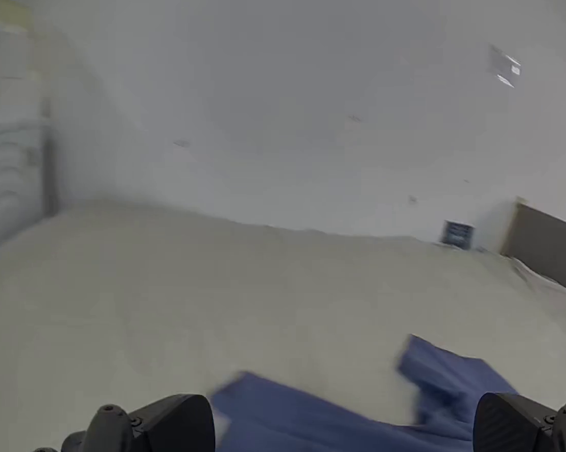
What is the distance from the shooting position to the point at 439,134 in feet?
3.648

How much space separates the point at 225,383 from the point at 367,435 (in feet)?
0.677

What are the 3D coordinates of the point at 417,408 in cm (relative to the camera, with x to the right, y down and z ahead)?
(19.0, 27.3, 33.9)

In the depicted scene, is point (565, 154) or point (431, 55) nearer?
point (431, 55)

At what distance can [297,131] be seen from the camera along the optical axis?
1.091m

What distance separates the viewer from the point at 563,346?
465 millimetres

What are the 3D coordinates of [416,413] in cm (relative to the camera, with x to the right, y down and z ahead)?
(18.5, 27.6, 33.0)

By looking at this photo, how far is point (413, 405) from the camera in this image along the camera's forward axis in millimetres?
346

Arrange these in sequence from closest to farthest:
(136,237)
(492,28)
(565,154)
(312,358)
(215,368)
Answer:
(215,368)
(312,358)
(136,237)
(492,28)
(565,154)

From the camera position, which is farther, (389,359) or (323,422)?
(389,359)

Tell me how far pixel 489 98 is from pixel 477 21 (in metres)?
0.398

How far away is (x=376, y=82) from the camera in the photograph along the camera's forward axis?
1.042 metres

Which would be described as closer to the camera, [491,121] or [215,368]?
[215,368]

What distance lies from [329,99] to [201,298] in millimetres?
869

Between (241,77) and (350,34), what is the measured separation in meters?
0.451

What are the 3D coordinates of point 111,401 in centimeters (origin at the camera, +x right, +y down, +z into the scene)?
(-24.2, 21.7, 30.1)

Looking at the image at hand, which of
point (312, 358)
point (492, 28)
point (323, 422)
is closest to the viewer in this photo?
point (323, 422)

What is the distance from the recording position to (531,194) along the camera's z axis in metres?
1.202

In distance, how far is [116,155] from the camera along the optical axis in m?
1.071

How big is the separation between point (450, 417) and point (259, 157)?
3.368 ft

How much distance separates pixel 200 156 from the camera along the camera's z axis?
1098mm

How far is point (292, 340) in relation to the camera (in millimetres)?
478

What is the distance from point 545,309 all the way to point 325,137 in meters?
1.026
